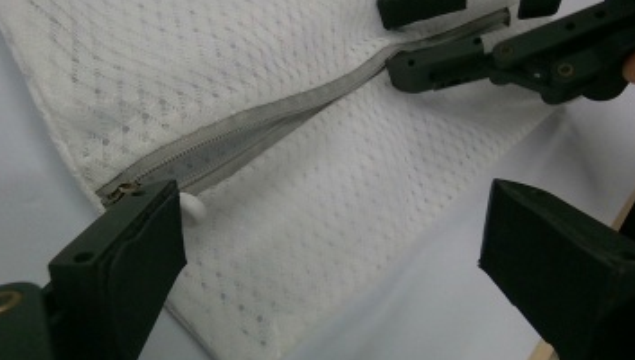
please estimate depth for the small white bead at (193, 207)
Roughly 11.0 cm
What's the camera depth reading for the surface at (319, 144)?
Roughly 16.0 cm
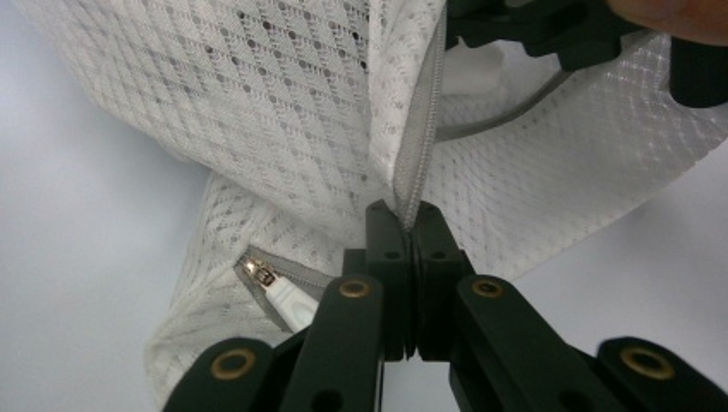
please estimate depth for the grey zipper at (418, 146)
Roughly 9.3 cm
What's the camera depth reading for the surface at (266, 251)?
Roughly 13.1 cm
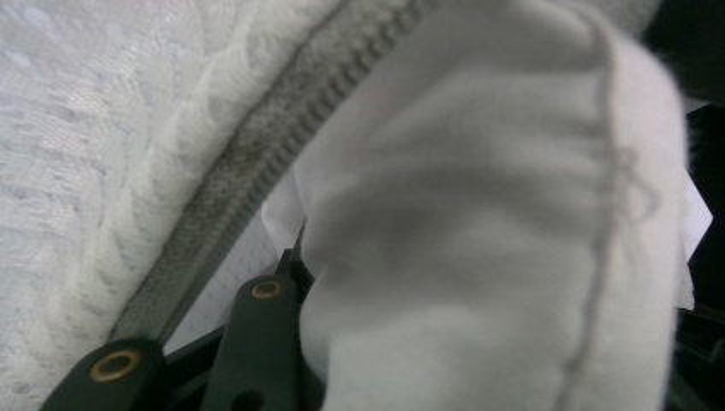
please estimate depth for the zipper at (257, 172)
Roughly 7.7 cm
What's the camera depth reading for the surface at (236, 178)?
Roughly 7.7 cm
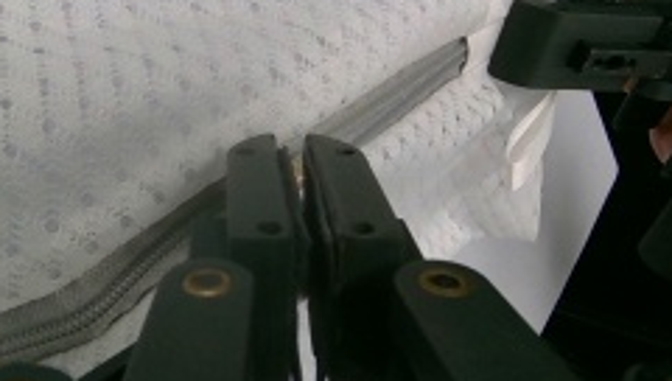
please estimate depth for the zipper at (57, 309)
Roughly 9.4 cm
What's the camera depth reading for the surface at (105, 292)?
Roughly 10.0 cm
